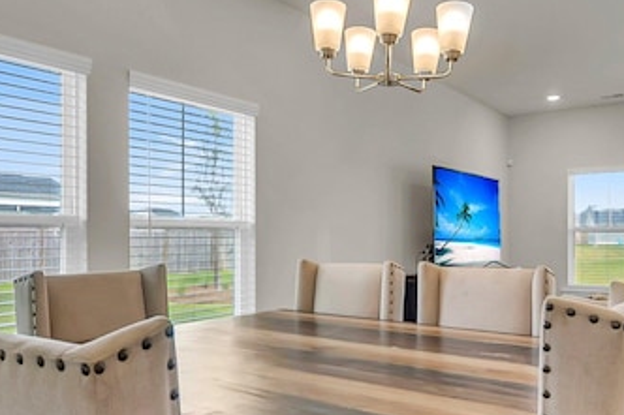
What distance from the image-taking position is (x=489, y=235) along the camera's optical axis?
19.7 feet

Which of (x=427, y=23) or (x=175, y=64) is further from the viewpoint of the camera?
(x=427, y=23)

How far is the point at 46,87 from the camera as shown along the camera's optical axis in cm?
254

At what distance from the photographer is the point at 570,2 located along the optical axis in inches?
143

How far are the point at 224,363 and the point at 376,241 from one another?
121 inches

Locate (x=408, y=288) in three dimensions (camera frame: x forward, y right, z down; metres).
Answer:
(4.16, 0.74, 0.61)

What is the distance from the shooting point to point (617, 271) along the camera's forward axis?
20.5 ft

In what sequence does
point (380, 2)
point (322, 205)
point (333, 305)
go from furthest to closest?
point (322, 205), point (333, 305), point (380, 2)

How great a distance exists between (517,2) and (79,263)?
3.08 metres

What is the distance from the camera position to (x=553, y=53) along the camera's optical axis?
4617 mm

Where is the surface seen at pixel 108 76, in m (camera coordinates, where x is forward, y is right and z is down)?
(2.73, -0.96, -0.62)

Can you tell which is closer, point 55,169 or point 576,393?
point 576,393

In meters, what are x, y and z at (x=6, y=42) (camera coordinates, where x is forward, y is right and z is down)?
(2.38, -1.23, -0.67)

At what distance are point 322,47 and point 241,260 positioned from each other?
1.64m

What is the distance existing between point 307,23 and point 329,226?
1.42m

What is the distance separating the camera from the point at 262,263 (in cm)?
343

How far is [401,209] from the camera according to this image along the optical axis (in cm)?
483

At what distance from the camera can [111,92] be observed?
2.75 m

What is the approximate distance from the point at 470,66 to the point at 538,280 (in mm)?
3490

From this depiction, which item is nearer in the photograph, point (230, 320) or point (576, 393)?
point (576, 393)

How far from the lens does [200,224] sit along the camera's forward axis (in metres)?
3.16

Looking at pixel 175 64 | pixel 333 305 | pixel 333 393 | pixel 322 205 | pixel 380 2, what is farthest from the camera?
pixel 322 205

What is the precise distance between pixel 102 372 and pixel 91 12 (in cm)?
244
